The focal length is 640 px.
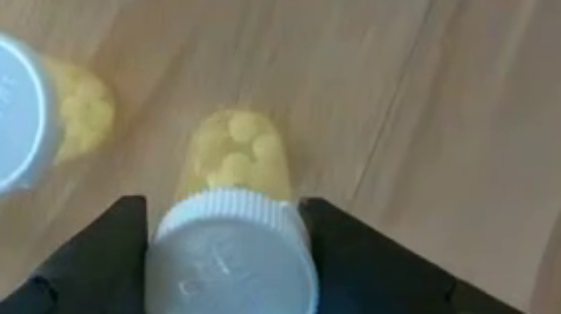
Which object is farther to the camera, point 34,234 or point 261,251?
point 34,234

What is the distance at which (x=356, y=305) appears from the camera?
84 mm

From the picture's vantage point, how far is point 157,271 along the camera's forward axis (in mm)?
89

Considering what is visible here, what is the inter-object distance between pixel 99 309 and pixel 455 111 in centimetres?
25.9

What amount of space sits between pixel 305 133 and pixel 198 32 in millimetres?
35

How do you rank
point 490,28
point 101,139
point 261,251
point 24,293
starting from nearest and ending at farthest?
point 24,293 → point 261,251 → point 101,139 → point 490,28

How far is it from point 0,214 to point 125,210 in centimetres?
7.2

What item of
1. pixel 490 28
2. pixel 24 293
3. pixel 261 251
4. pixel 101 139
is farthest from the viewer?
pixel 490 28

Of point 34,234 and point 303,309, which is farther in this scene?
point 34,234

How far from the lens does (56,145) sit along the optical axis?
9.8 centimetres

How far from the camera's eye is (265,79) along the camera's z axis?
0.15m

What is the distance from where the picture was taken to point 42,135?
0.09 m

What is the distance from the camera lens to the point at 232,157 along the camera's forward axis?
150 millimetres

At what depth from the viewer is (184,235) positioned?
88 mm

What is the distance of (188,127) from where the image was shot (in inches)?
6.03

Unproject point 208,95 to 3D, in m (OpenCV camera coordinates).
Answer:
(-0.018, -0.015, 0.153)

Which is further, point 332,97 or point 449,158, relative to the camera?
point 449,158

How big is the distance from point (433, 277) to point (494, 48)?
9.54 inches

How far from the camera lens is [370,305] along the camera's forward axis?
0.262ft

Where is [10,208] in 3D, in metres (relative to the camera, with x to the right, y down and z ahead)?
(-0.067, 0.013, 0.152)

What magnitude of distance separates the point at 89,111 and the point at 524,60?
0.731ft

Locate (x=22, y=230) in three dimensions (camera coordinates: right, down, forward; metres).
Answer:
(-0.064, 0.018, 0.153)

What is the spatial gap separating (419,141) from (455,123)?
1.8 cm
